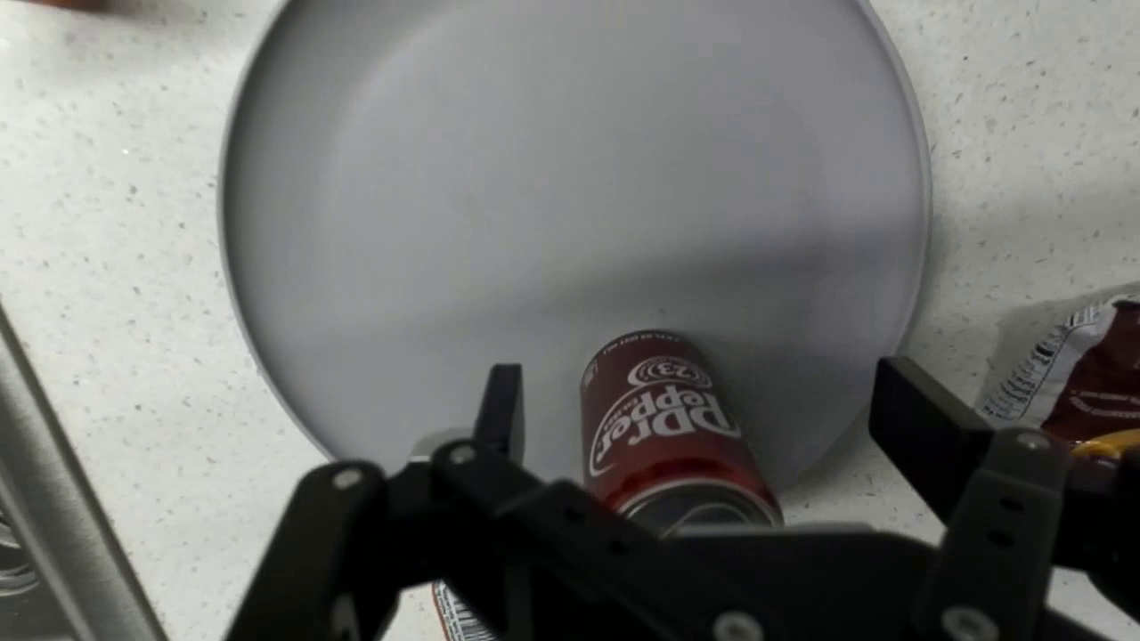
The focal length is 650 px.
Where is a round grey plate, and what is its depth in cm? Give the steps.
Position in the image: (540, 174)
Edges: (223, 244), (925, 244)
Size in the image = 925 − 223 = 702 px
Actual size ≈ 26.6 cm
Distance = focal length × actual size / size in the image = 650 × 26.6 / 702 = 24.6 cm
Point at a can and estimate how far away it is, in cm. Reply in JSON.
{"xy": [671, 473], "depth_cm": 17.4}
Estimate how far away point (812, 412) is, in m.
0.273
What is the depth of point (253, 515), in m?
0.302
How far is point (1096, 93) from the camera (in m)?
0.240
